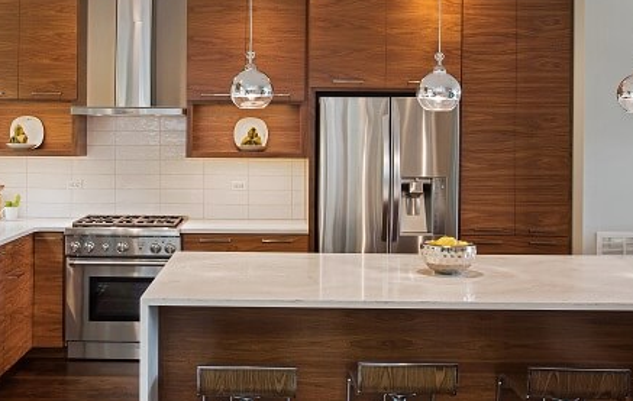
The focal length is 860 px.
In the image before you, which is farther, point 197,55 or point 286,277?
point 197,55

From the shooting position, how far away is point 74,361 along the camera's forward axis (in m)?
5.64

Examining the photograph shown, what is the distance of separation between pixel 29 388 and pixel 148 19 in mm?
2561

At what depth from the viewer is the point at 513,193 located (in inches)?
220

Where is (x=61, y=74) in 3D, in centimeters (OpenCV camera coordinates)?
(-173, -86, 576)

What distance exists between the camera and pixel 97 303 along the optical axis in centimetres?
562

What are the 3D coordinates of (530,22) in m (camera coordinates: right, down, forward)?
(1.37, -1.15, 5.58)

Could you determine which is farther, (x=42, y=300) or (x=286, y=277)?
(x=42, y=300)

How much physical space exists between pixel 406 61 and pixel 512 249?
139 centimetres

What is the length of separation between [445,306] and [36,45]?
3875mm

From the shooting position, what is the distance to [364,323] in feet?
11.2

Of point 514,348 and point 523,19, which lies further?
point 523,19

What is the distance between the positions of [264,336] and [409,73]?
8.84 ft

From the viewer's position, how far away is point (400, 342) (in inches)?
135

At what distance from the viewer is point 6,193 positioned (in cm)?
612

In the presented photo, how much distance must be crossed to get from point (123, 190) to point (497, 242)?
8.74 feet

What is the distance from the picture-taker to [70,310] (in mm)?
5595

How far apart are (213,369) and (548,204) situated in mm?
3255

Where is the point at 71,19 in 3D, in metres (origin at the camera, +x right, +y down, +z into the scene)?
(-1.66, -1.23, 5.75)

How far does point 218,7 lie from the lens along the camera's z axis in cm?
580

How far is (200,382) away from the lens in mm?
2962
